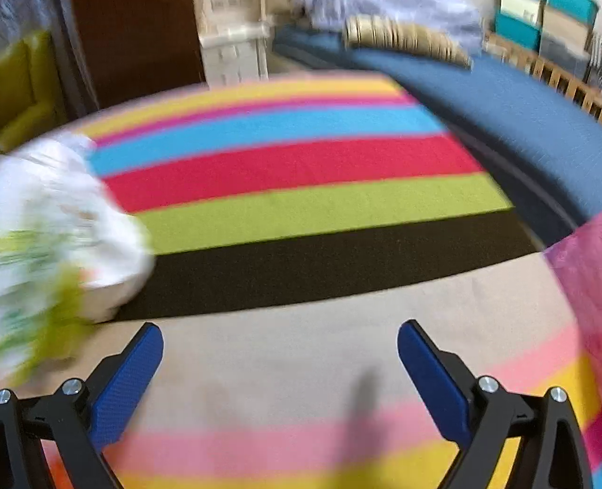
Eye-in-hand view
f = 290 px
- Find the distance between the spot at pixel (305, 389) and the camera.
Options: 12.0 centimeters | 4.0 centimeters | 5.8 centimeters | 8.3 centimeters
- 12.0 centimeters
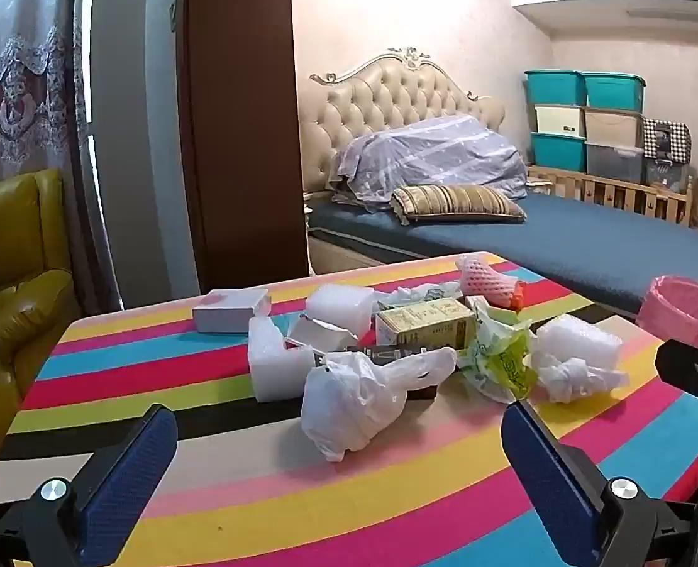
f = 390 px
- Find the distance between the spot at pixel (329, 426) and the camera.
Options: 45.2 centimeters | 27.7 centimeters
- 27.7 centimeters
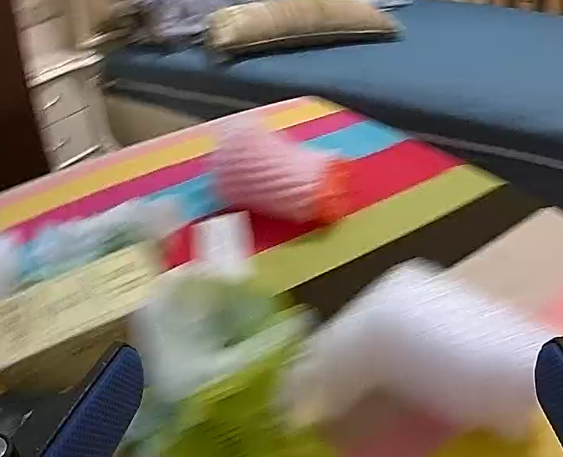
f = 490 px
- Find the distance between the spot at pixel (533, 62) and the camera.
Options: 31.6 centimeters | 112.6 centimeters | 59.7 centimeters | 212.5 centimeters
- 112.6 centimeters
